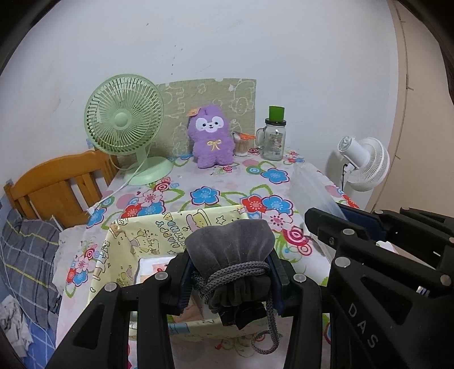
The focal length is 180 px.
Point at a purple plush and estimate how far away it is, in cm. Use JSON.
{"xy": [208, 132], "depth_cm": 52.1}
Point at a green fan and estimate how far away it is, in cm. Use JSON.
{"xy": [125, 109], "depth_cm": 31.7}
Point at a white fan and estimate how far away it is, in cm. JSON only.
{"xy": [368, 156], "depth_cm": 61.7}
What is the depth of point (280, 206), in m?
0.392
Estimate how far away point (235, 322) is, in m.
0.078
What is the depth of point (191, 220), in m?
0.237
